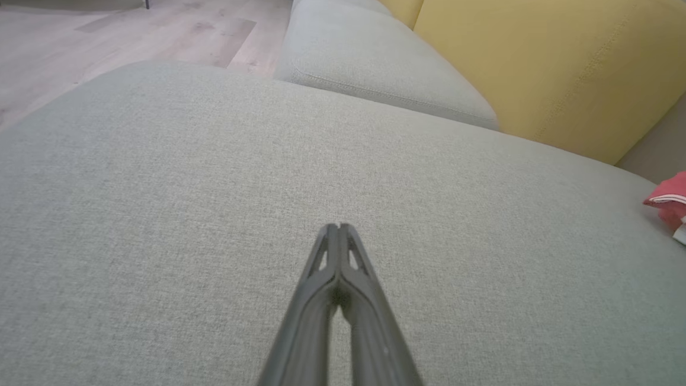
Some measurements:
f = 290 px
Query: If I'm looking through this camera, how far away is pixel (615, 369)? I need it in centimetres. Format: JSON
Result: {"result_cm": 21.1}
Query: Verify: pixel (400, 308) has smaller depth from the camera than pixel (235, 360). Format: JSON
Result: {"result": false}
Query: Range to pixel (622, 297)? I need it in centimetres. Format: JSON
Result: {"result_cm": 26.1}
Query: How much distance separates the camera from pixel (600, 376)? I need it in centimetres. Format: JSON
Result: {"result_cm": 20.4}
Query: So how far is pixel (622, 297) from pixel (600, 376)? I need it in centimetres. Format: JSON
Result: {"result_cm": 9.8}
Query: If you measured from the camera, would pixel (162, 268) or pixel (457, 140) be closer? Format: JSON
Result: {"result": "pixel (162, 268)"}
